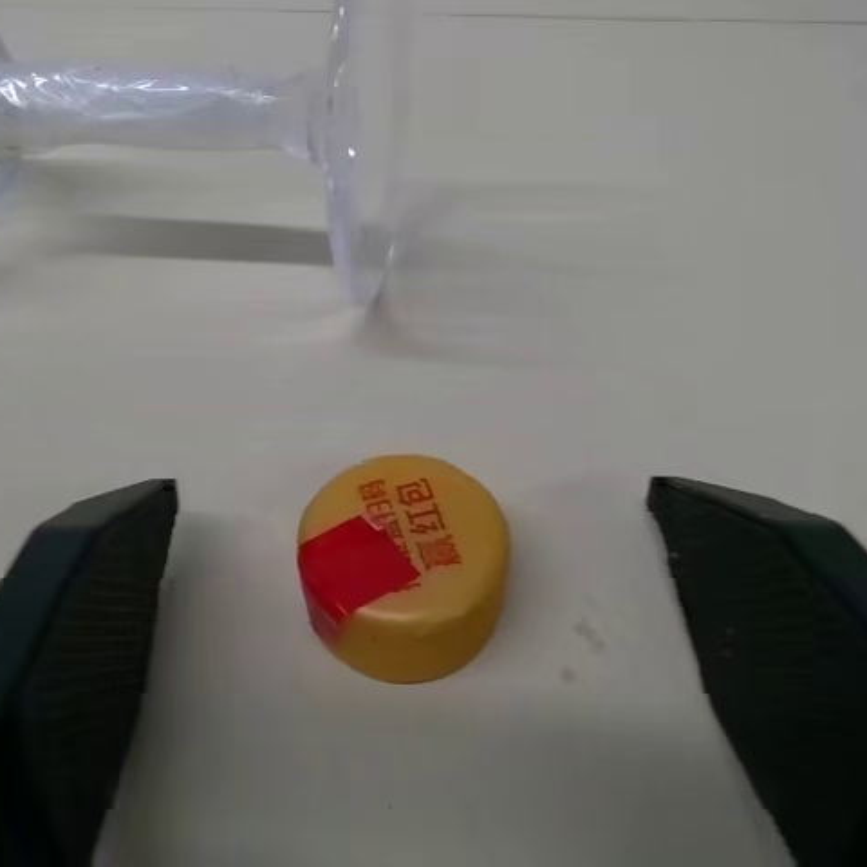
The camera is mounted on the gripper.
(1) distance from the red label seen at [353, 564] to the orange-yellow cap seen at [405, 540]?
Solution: about 0.7 centimetres
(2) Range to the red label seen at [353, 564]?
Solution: about 8.9 centimetres
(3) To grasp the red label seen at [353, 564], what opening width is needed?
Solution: about 1.3 centimetres
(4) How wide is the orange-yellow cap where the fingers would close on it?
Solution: about 2.6 centimetres
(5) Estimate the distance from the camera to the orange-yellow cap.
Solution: about 9.1 centimetres
